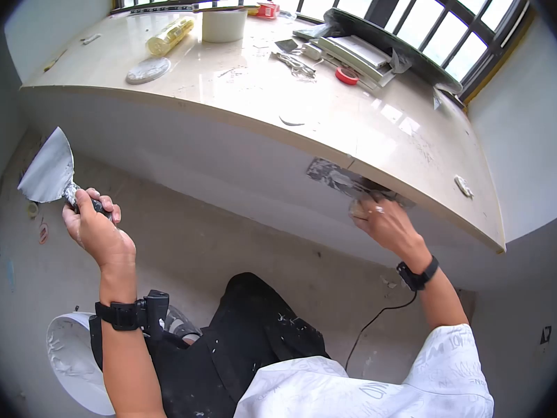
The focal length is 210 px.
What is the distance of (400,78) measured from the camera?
1.793ft

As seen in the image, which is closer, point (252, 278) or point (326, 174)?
point (326, 174)

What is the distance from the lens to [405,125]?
408mm

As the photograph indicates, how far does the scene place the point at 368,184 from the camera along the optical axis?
413 millimetres

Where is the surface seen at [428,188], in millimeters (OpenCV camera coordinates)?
(298, -41, 347)

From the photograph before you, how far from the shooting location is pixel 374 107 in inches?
15.95

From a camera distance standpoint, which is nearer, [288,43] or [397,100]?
[288,43]

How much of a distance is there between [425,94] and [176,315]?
1.225 meters

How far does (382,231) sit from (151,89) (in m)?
0.505

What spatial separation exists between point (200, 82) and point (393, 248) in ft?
1.545

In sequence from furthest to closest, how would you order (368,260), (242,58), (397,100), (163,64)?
(368,260) → (397,100) → (242,58) → (163,64)

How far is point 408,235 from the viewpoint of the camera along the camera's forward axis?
1.075 feet

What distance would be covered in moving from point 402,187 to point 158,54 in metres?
0.613

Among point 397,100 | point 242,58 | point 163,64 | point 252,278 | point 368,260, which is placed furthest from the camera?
point 368,260

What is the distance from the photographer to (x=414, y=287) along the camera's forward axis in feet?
1.133

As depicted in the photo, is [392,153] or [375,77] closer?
[392,153]

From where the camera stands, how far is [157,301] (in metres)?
0.227

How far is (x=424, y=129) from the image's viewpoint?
16.97 inches

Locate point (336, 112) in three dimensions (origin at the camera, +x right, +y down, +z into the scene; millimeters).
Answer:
(110, -180, 364)

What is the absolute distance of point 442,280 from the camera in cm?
29.1

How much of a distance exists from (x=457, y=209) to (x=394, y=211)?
0.192 meters

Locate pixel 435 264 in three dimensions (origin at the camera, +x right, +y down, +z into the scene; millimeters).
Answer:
(285, 101, 302)

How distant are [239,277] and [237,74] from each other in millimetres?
551
